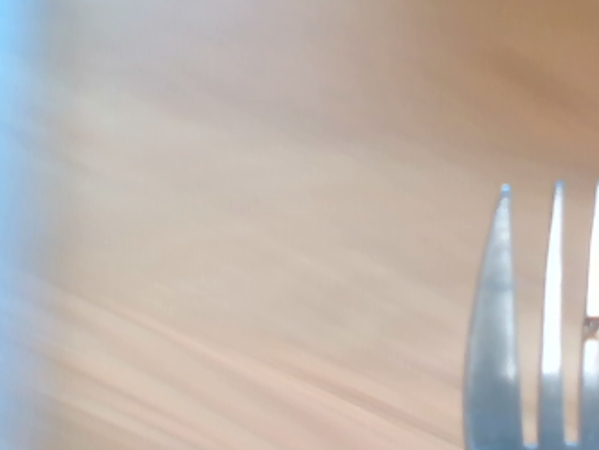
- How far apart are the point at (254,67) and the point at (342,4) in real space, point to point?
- 26 millimeters
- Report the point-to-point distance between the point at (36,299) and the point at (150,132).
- 50 millimeters
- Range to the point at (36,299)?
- 273 millimeters
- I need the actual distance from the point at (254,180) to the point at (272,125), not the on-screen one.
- 14 millimeters
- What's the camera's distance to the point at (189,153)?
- 269 millimeters
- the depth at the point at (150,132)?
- 270 millimeters
